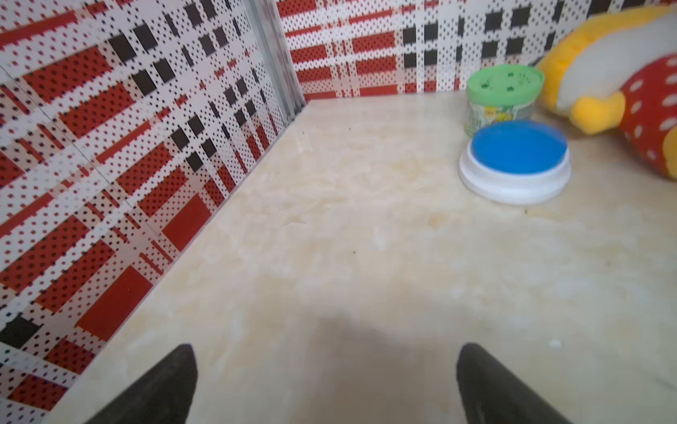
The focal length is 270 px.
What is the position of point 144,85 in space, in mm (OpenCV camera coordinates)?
(-215, -131, 286)

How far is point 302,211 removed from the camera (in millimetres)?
300

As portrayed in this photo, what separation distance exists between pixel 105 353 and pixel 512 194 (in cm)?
37.9

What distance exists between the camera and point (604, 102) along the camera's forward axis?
244 millimetres

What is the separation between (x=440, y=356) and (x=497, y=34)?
411 millimetres

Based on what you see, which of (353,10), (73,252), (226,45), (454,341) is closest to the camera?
(454,341)

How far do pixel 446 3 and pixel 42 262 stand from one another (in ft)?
1.752

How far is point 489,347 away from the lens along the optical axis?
176 millimetres

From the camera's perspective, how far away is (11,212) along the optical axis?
0.204m

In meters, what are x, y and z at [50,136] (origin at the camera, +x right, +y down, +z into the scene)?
(-0.249, -0.061, 0.221)

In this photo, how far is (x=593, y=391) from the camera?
153 mm

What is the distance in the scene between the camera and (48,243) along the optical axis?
0.227 metres

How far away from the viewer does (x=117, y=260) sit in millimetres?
280

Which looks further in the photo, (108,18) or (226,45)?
(226,45)

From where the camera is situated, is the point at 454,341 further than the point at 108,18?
No

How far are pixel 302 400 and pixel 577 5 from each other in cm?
50.2

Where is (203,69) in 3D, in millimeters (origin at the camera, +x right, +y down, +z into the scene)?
(-182, -179, 351)

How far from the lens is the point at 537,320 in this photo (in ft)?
0.595

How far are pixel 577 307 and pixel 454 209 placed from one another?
106 millimetres

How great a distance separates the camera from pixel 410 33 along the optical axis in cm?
41.3

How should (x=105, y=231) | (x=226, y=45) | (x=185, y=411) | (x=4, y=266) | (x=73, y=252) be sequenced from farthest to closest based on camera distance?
(x=226, y=45)
(x=105, y=231)
(x=73, y=252)
(x=4, y=266)
(x=185, y=411)

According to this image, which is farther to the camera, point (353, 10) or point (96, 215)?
point (353, 10)
